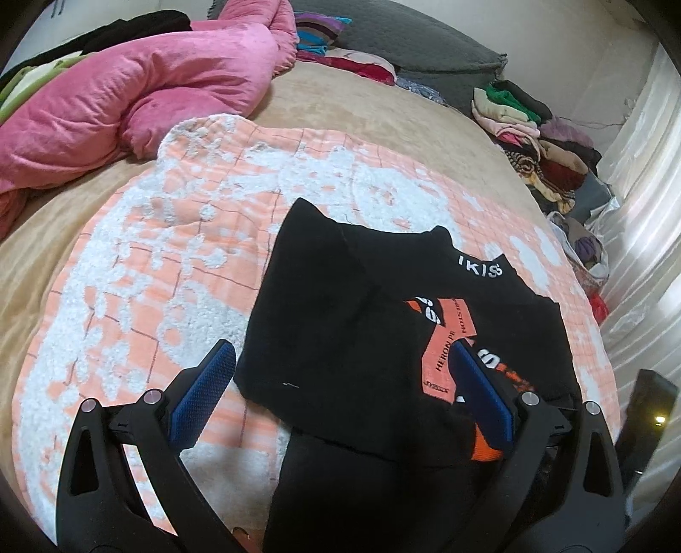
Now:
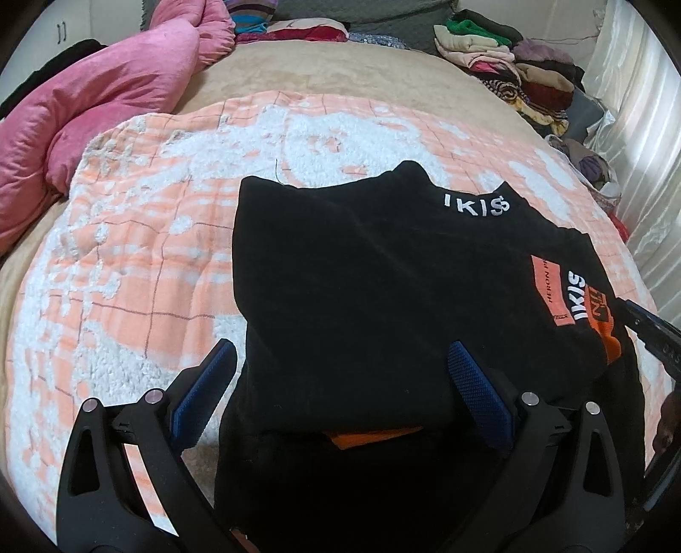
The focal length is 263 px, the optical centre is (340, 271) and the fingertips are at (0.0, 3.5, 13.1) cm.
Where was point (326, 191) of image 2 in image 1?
[377, 233]
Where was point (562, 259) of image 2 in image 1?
[533, 317]
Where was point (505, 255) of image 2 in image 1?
[489, 305]
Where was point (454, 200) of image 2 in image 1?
[465, 261]
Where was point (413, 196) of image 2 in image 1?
[437, 252]
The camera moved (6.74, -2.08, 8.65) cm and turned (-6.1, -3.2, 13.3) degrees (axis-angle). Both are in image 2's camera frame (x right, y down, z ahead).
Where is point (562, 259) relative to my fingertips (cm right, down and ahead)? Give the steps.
Match in image 1: (533, 317)
Lens distortion: too large to triangulate
Estimated depth ~ 20.2 cm
Right of the camera ~ 23.4 cm
Down from the camera ~ -1.2 cm
Offset = (right, down, depth) - fingertips = (23.4, -1.2, 20.2) - (0.0, 3.5, 13.1) = (23.4, -4.7, 7.1) cm
Would closing now pinch that exact spot? no
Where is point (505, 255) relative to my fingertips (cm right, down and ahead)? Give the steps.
Match in image 1: (489, 305)
Lens distortion: too large to triangulate
Estimated depth ~ 19.1 cm
Right of the camera ~ 14.0 cm
Down from the camera ~ -1.3 cm
Offset = (right, down, depth) - fingertips = (14.0, -1.3, 19.1) - (0.0, 3.5, 13.1) = (14.0, -4.8, 6.0) cm
Would closing now pinch that exact spot? no
